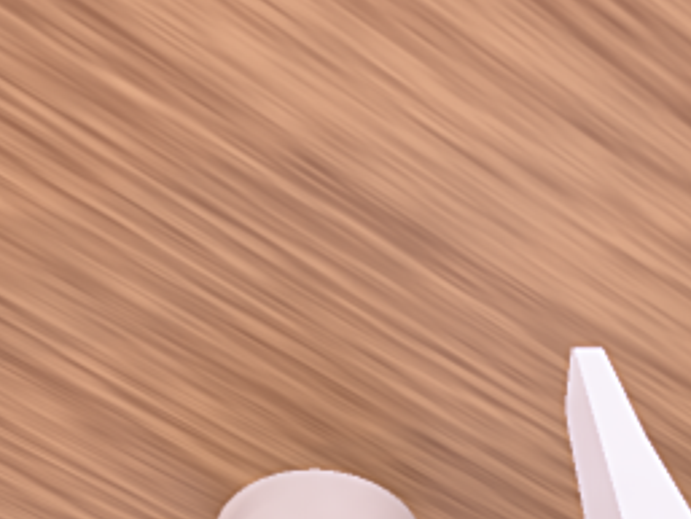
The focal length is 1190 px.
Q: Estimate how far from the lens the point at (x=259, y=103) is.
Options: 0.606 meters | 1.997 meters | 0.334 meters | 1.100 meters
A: 0.334 meters
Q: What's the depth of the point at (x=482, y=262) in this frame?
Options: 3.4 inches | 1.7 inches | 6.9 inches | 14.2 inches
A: 14.2 inches
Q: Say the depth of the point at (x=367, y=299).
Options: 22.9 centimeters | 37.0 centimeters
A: 37.0 centimeters
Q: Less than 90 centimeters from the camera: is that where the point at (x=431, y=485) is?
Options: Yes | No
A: Yes
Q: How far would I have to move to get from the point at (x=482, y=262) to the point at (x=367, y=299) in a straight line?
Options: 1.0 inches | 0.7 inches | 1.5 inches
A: 1.5 inches
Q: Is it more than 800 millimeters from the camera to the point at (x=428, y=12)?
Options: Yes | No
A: No
